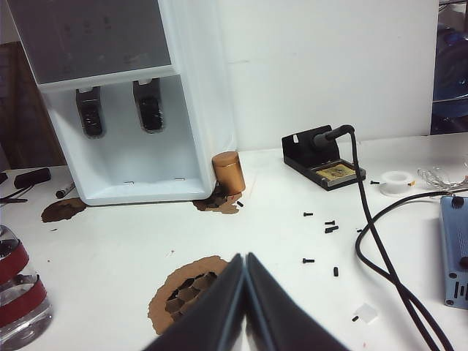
The length of the short brown cylinder is about 7.5 cm.
The short brown cylinder has a width of 4.4 cm.
Looking through the camera, the short brown cylinder is about 55.2 cm away.
When the tape roll at (395, 183) and the bottle at (25, 306) are compared by distance to the camera, the closer is the bottle.
